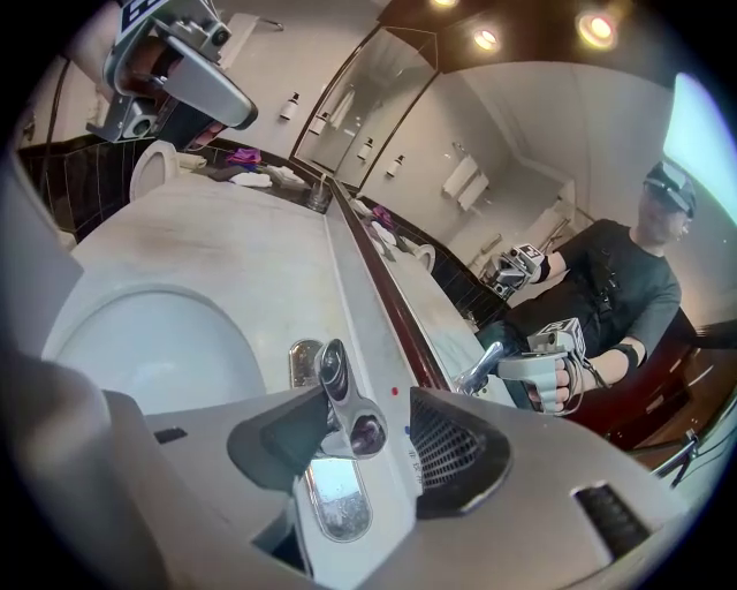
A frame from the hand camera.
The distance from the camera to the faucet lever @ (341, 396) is 4.1 inches.
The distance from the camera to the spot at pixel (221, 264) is 10.3 inches.
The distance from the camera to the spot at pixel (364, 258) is 13.4 inches.
